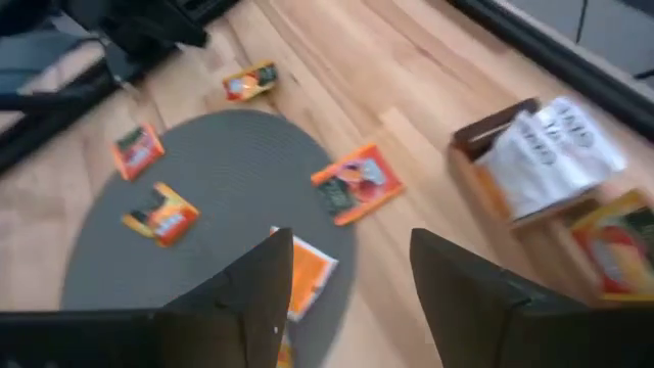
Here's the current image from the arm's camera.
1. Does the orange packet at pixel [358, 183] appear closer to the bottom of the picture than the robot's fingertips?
No.
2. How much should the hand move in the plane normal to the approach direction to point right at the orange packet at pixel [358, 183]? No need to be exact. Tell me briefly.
It's 2 cm right and 6 cm down.
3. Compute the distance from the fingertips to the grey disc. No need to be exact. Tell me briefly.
31 cm.
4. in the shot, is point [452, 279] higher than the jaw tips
No.
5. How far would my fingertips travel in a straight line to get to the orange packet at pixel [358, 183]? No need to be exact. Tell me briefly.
My estimate: 23 cm.
